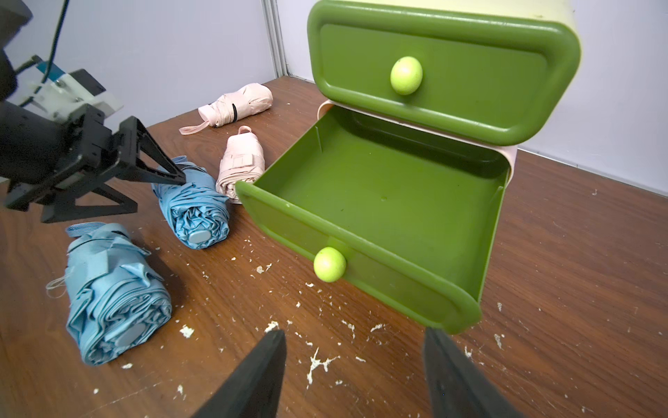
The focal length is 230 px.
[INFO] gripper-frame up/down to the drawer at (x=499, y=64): Up 98 mm
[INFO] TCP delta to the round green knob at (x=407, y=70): Right 44 mm, up 96 mm, forward 127 mm
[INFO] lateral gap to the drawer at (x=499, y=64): Right 96 mm
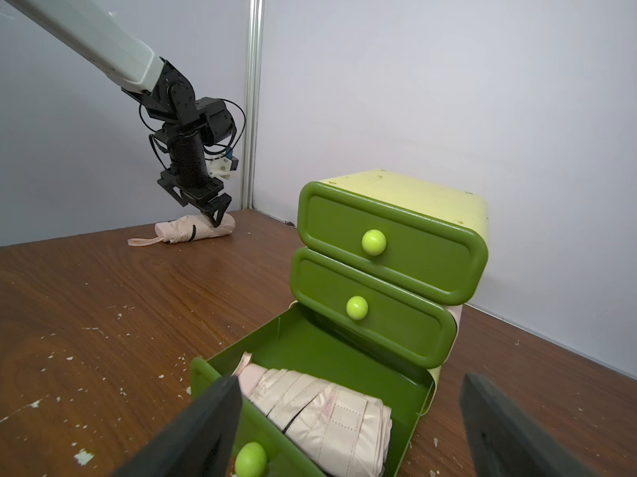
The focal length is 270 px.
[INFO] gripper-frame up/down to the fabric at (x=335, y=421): Down 167 mm
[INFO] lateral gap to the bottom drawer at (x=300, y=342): Left 54 mm
